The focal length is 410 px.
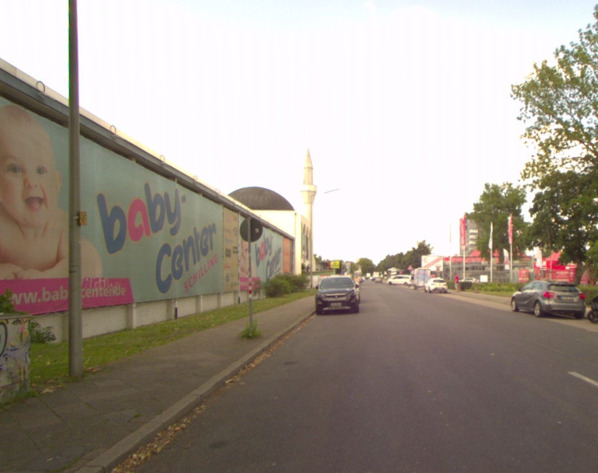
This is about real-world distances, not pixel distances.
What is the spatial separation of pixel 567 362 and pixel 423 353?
292 centimetres

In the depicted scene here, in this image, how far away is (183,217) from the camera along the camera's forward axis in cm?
2470

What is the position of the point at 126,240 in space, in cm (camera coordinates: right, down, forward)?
(-655, 27, 1928)

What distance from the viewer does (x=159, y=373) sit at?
7.63 m

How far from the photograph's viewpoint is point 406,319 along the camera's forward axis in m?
14.9

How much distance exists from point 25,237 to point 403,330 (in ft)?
36.6

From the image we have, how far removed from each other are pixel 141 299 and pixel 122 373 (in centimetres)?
1296

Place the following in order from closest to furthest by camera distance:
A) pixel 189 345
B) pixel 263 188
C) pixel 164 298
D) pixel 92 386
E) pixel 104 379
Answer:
pixel 92 386, pixel 104 379, pixel 189 345, pixel 164 298, pixel 263 188

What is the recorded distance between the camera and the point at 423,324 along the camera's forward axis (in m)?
13.3

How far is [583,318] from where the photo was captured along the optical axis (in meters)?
13.0

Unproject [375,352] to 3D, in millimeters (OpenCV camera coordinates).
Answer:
(1707, 2524, 8728)

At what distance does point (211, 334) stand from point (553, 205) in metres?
30.4

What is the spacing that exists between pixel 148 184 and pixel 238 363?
48.5 feet

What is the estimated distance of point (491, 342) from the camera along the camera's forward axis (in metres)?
9.10

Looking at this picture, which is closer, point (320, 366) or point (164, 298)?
point (320, 366)

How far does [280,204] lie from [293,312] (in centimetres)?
5572

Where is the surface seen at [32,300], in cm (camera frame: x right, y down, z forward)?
(-734, 198, 1436)

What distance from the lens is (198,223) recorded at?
26.7 meters

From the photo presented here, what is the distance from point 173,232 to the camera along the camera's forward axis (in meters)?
23.3

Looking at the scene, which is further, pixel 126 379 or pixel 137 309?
pixel 137 309

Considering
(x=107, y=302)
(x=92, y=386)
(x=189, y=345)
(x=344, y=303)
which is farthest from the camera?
(x=107, y=302)

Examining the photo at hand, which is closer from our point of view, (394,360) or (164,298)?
(394,360)

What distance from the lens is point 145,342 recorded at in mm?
11913
